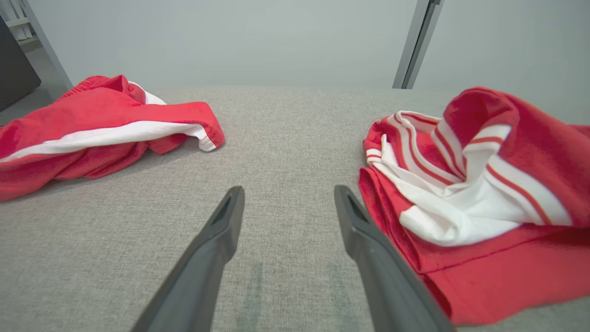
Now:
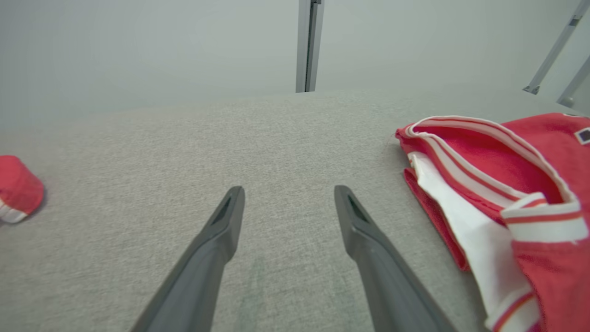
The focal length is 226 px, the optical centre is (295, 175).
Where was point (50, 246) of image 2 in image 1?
[237, 171]
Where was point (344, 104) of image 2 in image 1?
hidden
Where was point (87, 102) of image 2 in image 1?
[211, 75]
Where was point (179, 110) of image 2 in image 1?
[305, 90]
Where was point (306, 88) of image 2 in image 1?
[403, 86]
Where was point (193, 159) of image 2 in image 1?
[331, 130]
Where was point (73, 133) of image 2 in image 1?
[226, 96]
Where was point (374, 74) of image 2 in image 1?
[479, 82]
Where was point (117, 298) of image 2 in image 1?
[295, 215]
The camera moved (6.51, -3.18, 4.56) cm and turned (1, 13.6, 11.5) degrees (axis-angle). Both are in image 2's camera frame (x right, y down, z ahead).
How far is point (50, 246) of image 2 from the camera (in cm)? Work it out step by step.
Match in image 1: (237, 171)
Lens distortion: too large to triangulate
Depth ≈ 13.9 cm
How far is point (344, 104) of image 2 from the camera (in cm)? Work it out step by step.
Match in image 1: hidden, so can't triangulate
Depth ≈ 32.5 cm
